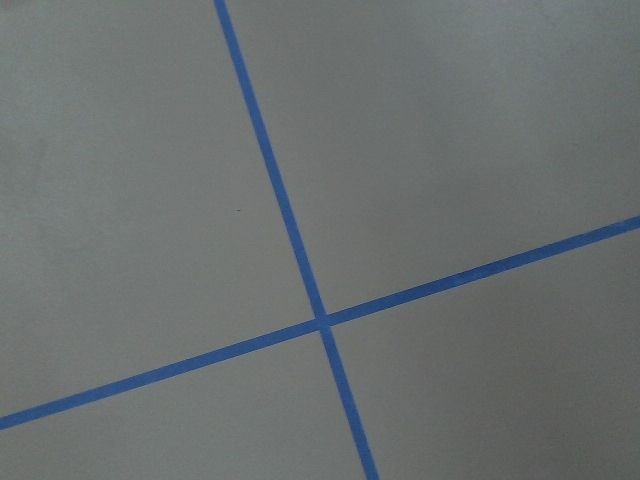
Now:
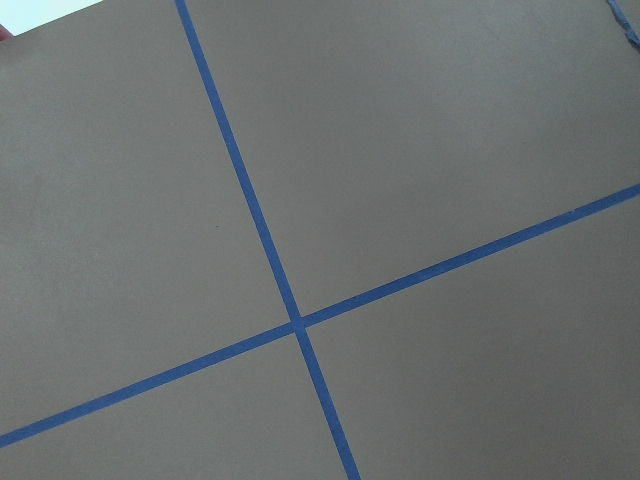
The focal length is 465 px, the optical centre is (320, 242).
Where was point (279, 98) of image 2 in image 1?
[315, 71]
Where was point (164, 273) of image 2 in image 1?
[180, 257]
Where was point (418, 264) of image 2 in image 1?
[454, 267]
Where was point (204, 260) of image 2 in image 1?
[225, 246]
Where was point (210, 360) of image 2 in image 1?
[227, 353]
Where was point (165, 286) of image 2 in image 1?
[181, 271]
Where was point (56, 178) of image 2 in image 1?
[62, 142]
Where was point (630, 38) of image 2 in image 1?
out of view
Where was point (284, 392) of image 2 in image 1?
[304, 391]
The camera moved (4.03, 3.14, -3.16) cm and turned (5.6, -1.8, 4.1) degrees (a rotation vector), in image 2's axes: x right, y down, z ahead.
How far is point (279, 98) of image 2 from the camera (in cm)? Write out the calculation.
Match in image 1: (315, 71)
Lens distortion: small
Without the rotation = (315, 71) rotated by (-5.6, 1.8, -4.1) degrees = (319, 121)
Parallax in x = 319 - 279 = 40 px
Pixels from centre = 319 - 320 = -1 px
Depth = (focal length * move right - pixels from centre * move ahead) / parallax = (465 * 4.03 - (-1) * (-3.16)) / 40 = (1873.95 - 3.16) / 40 = 1870.79 / 40 = 46.8 cm
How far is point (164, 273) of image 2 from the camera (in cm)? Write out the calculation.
Match in image 1: (180, 257)
Lens distortion: small
Without the rotation = (180, 257) rotated by (-5.6, 1.8, -4.1) degrees = (198, 312)
Parallax in y = 312 - 273 = 39 px
Pixels from centre = 312 - 242 = 70 px
Depth = (focal length * move down - pixels from centre * move ahead) / parallax = (465 * 3.14 - 70 * (-3.16)) / 39 = (1460.1 - (-221.2)) / 39 = 1681.3 / 39 = 43.1 cm
